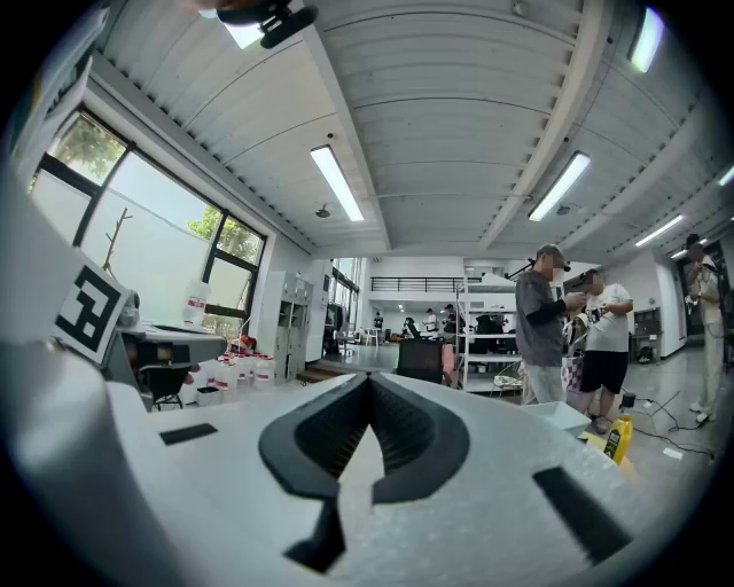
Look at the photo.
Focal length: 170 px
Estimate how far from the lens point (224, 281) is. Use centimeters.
235.2 centimeters
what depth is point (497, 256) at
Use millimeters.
3106 millimeters
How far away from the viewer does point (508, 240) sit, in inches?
114.4 inches
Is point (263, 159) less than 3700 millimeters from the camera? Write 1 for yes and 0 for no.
1
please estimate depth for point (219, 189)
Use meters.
1.796 meters
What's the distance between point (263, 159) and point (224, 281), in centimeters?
195.4 centimeters
